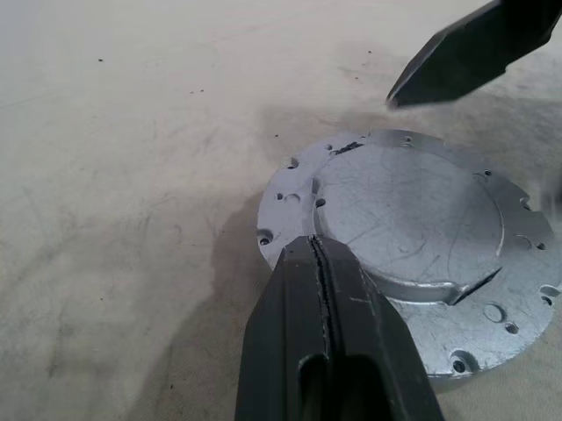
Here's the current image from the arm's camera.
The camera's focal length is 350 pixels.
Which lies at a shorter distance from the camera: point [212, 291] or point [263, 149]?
Point [212, 291]
